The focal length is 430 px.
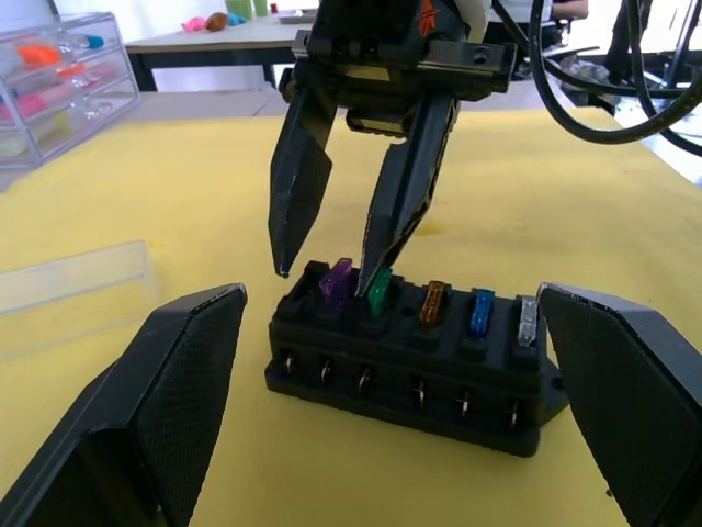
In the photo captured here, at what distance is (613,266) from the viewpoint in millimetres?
215

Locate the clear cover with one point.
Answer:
[71, 288]

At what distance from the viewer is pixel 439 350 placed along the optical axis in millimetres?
142

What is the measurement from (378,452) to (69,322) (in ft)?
0.543

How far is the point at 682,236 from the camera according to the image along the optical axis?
234 mm

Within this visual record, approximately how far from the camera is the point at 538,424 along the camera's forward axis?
0.137 m

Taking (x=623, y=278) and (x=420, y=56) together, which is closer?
(x=420, y=56)

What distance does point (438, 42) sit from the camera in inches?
5.59

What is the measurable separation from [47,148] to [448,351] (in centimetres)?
49.2

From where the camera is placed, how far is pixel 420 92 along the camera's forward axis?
153 mm

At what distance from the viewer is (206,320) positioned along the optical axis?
8.0 centimetres

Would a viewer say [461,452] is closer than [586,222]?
Yes

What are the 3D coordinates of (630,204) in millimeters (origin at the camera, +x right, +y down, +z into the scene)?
(177, -34, 267)

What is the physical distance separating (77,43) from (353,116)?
0.505m

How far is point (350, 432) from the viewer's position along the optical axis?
0.152 meters

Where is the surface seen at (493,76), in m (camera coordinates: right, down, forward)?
(0.046, -0.059, 0.136)

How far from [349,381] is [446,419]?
37 millimetres
